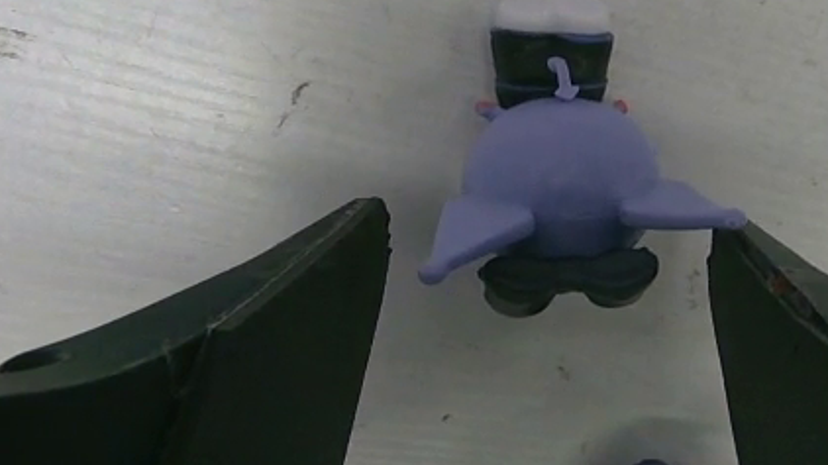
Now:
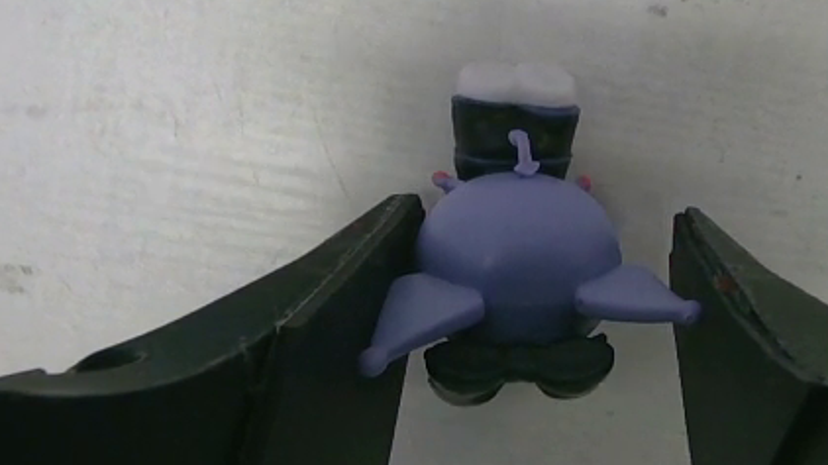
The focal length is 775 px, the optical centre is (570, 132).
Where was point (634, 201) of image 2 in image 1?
[672, 33]
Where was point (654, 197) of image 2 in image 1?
[692, 34]
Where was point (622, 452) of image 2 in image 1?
hidden
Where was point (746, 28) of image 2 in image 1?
out of view
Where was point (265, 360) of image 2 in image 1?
on the gripper
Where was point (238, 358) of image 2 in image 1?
on the gripper
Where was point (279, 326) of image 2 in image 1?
on the gripper
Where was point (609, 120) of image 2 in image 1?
out of view
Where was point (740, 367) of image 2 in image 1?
on the gripper
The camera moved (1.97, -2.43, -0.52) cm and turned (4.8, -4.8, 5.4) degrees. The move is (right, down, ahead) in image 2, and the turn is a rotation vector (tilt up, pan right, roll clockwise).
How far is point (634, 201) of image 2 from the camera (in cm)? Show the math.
Same point in image 1: (672, 33)
Lens distortion: small
Corrected for the turn = (672, 33) rotated by (-4.8, 4.8, -5.4) degrees = (731, 85)
Shift in y = 85 - 201 = -116 px
Pixels from centre = 85 - 132 = -47 px
Depth = (focal length * move down - pixels from centre * move ahead) / shift = (775 * (-2.43) - (-47) * (-0.52)) / (-116) = (-1883.25 - 24.44) / (-116) = -1907.69 / (-116) = 16.4 cm
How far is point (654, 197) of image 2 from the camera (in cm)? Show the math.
Same point in image 1: (692, 34)
Lens distortion: small
Corrected for the turn = (692, 34) rotated by (-4.8, 4.8, -5.4) degrees = (751, 84)
Shift in y = 84 - 197 = -113 px
Pixels from centre = 84 - 132 = -48 px
Depth = (focal length * move down - pixels from centre * move ahead) / shift = (775 * (-2.43) - (-48) * (-0.52)) / (-113) = (-1883.25 - 24.96) / (-113) = -1908.21 / (-113) = 16.9 cm
